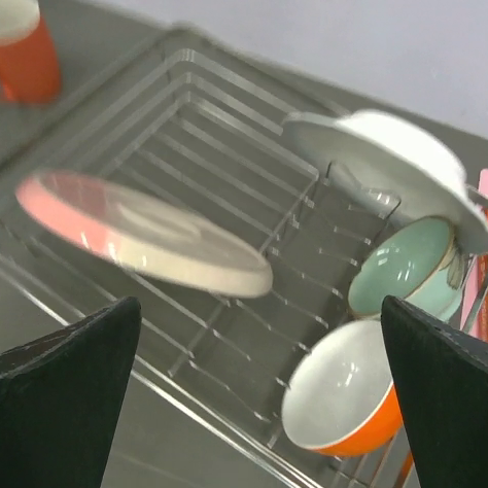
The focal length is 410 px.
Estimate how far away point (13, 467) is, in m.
0.07
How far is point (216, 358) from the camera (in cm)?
39.8
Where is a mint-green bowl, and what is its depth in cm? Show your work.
Pixel: (407, 259)
Edge pixels: (351, 311), (447, 221)
Apparent size = √((447 - 351)² + (311 - 221)²) = 132 px
Real size ≈ 11.6 cm
Depth = focal length × real size / apparent size = 410 × 11.6 / 132 = 36.0 cm
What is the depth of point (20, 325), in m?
0.39
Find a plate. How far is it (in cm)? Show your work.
Pixel: (134, 231)
Edge pixels: (21, 185), (271, 285)
Apparent size = √((271 - 21)² + (285 - 185)²) = 269 px
Real size ≈ 18.7 cm
Depth = focal length × real size / apparent size = 410 × 18.7 / 269 = 28.5 cm
